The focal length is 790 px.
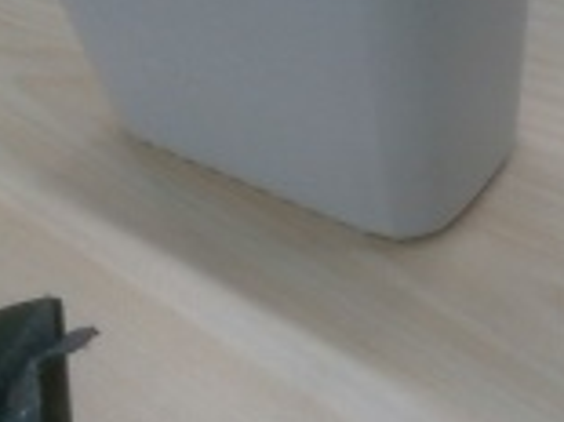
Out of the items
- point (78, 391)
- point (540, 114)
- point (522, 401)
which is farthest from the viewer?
point (540, 114)

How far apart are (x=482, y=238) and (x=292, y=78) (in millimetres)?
75

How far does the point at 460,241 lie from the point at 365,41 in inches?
3.03

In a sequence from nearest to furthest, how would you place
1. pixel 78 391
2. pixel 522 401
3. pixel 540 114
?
pixel 522 401, pixel 78 391, pixel 540 114

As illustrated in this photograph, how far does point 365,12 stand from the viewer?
0.183 m

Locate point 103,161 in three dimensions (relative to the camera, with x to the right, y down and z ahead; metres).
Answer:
(-0.066, -0.018, 0.296)

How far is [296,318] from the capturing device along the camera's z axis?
9.01 inches

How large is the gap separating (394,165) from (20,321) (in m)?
0.141

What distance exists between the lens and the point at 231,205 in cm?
26.7

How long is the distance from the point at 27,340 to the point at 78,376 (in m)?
0.148

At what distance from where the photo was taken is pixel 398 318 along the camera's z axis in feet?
0.730

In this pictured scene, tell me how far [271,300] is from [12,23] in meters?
0.223

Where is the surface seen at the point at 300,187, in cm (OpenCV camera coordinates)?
(0.6, -0.7, 24.7)

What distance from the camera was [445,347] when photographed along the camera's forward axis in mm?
213

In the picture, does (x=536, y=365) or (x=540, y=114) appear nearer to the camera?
(x=536, y=365)

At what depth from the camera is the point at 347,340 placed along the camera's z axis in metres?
0.221

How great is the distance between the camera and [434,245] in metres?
0.239

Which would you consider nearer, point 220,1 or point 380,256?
point 220,1

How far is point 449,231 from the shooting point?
0.242m

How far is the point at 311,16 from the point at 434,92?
0.121 feet

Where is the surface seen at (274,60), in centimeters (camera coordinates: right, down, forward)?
(-0.2, -3.9, 21.1)

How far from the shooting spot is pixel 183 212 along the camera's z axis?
26.9 cm

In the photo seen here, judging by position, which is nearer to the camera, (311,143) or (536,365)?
(536,365)
